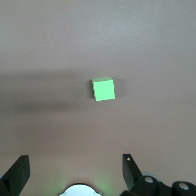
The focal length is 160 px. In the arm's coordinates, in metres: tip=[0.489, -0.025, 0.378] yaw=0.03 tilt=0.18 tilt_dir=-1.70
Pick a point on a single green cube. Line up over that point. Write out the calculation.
Single green cube: pixel (103, 88)
Going straight down, the gripper lands at: (85, 83)
Offset right in the image ≈ 0.055 m
Offset up in the image ≈ -0.007 m
Image right, in the arm's axes = (cos(yaw), sin(yaw)) = (cos(0.03), sin(0.03)) = (1.000, 0.030)
Image up, in the arm's axes = (-sin(yaw), cos(yaw)) = (-0.030, 1.000)
Move = offset right · image right + offset up · image up = 0.055 · (1.000, 0.030) + (-0.007) · (-0.030, 1.000) = (0.055, -0.005) m
Target = tip + move = (0.489, -0.025) + (0.055, -0.005) = (0.544, -0.030) m
Distance to move = √(0.055² + (-0.005)²) = 0.055 m
Lined up to begin with (within 0.02 m)? 0.055 ≥ 0.02, so no
